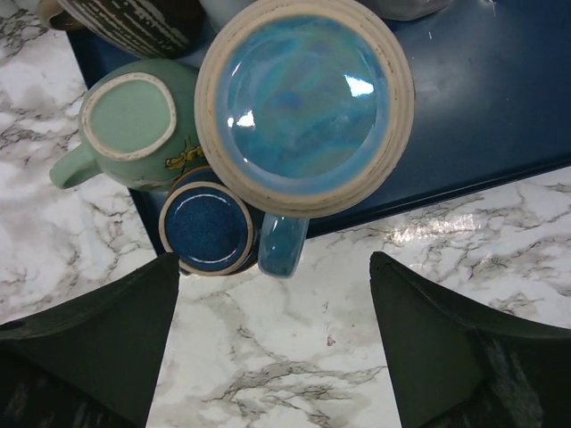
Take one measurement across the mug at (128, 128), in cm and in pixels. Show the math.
True span ≈ 7.1 cm
Edges: (128, 64), (128, 186)
Span in pixels = 186 − 64 = 122 px
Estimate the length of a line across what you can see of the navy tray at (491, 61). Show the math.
True span ≈ 11.6 cm
Edges: (412, 21), (461, 194)
Span in pixels = √((461 − 412)² + (194 − 21)²) = 180 px
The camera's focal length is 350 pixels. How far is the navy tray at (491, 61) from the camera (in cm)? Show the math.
Depth = focal length × true span / span in pixels = 350 × 11.6 / 180 = 22.6 cm
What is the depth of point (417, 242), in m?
0.249
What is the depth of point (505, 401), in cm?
6.0
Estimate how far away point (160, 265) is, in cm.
12.8
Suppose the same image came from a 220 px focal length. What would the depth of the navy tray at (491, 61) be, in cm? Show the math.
Depth = focal length × true span / span in pixels = 220 × 11.6 / 180 = 14.2 cm
